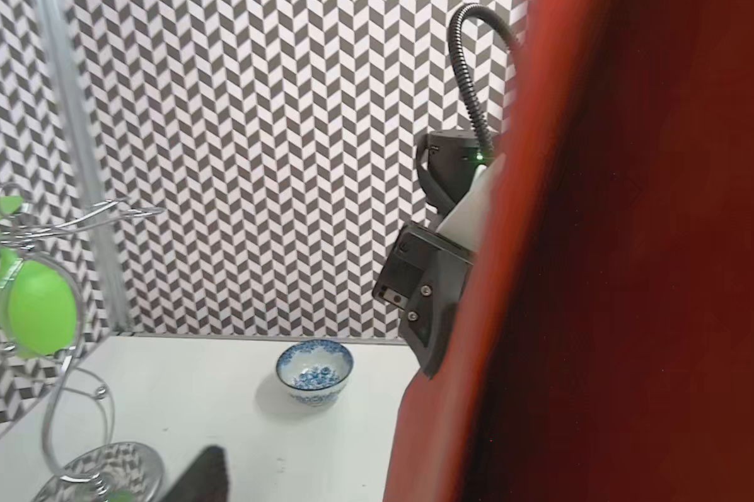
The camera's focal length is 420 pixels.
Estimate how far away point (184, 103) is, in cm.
76.2
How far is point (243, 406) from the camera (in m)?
0.65
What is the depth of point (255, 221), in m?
0.82
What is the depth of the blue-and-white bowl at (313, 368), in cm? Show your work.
Real size ≈ 10.7 cm
Opposite edges: (300, 403), (324, 340)
Apparent size = √((324 - 300)² + (403 - 340)²) = 67 px
Distance from the camera = focal length × real size / apparent size = 420 × 10.7 / 67 = 67.1 cm
